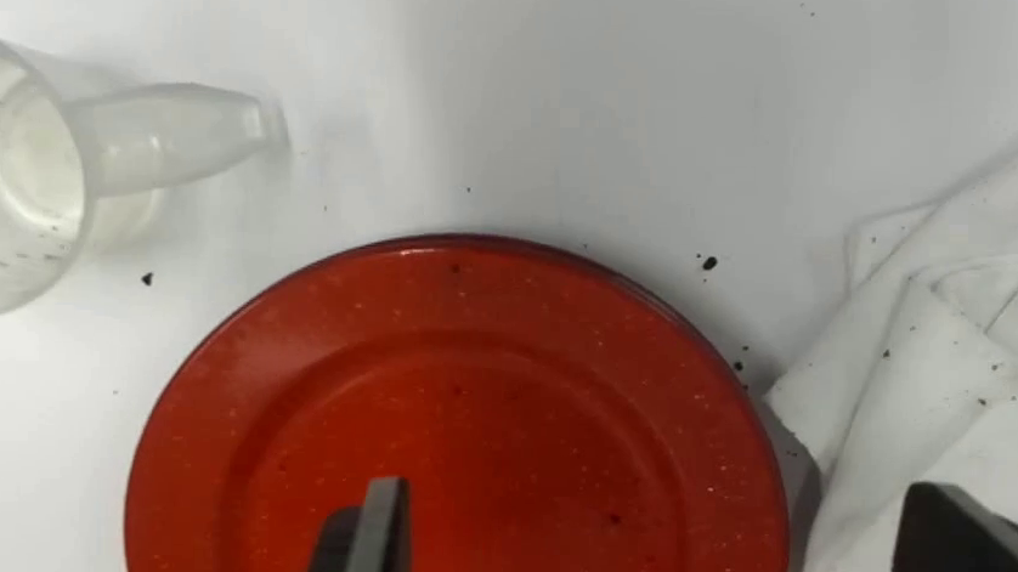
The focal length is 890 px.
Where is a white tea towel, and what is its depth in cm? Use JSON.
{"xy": [1013, 371], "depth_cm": 31.5}
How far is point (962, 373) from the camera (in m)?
0.32
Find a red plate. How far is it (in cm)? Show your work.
Pixel: (452, 362)
Edge pixels: (165, 391), (785, 525)
Apparent span = √((785 - 165)² + (525 - 391)²) = 634 px
True span ≈ 23.9 cm
Depth = focal length · true span / apparent span = 890 · 23.9 / 634 = 33.6 cm
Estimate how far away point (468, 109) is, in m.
0.32
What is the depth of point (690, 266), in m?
0.34
